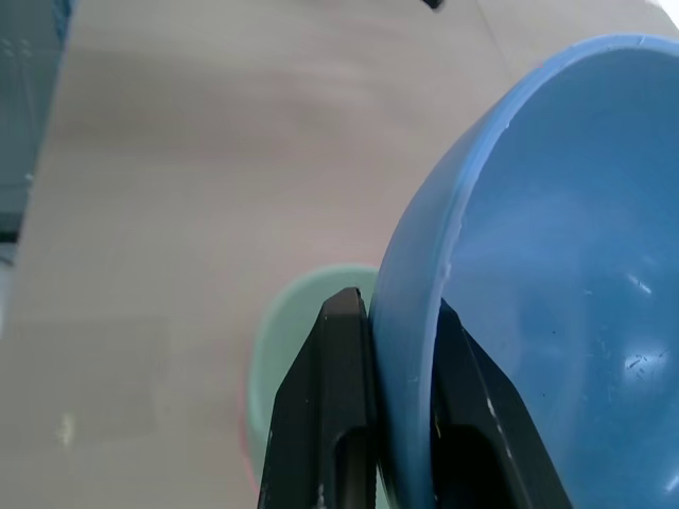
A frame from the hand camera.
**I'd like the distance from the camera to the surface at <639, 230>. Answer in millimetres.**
I'd say 136 mm.

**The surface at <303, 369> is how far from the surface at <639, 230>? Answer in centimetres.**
13 cm

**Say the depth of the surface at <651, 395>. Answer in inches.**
Its depth is about 5 in.

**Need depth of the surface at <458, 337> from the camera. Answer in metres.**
That's 0.07 m.

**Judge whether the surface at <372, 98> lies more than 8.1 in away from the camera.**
Yes

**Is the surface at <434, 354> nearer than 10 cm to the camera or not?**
Yes

